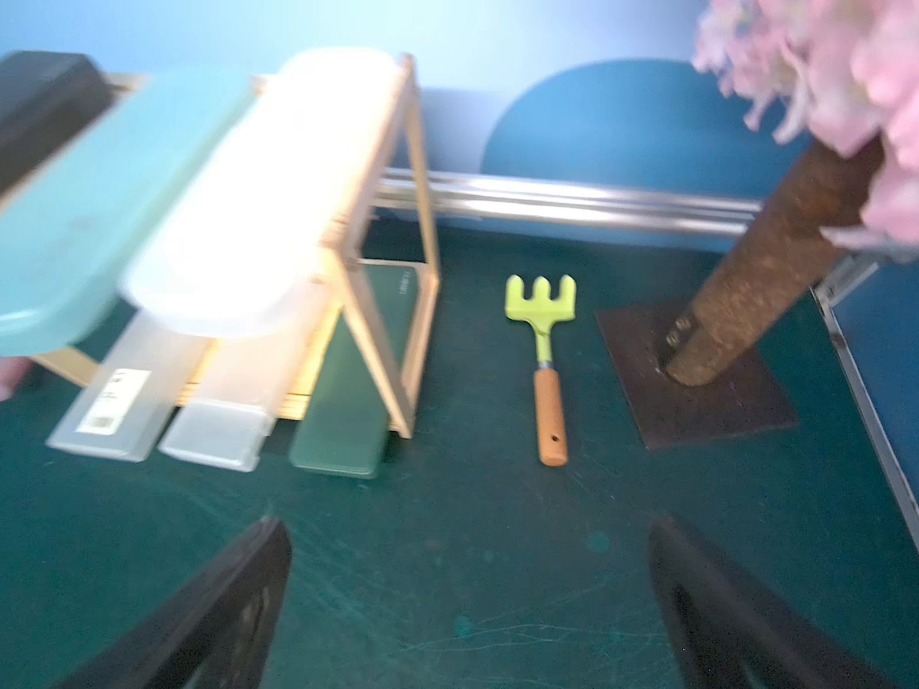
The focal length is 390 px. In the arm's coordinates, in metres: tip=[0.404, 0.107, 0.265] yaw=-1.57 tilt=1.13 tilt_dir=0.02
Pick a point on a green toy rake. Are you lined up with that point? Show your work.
Green toy rake: at (543, 303)
Where the gripper would land if lowered vertically: (471, 617)
Error right in the picture ≈ 0.082 m
Error up in the picture ≈ 0.261 m
Picture right, in the arm's axes = (cos(yaw), sin(yaw)) = (cos(-1.57), sin(-1.57)) = (0.001, -1.000)
Picture up, in the arm's axes = (-sin(yaw), cos(yaw)) = (1.000, 0.001)
Move = error right × picture right + error up × picture up = 0.082 × (0.001, -1.000) + 0.261 × (1.000, 0.001) = (0.261, -0.082) m
Target = tip + move = (0.404, 0.107) + (0.261, -0.082) = (0.665, 0.025) m
Length of the move = √(0.261² + (-0.082)²) = 0.274 m
Lined up (within 0.02 m)? 0.274 ≥ 0.02, so no
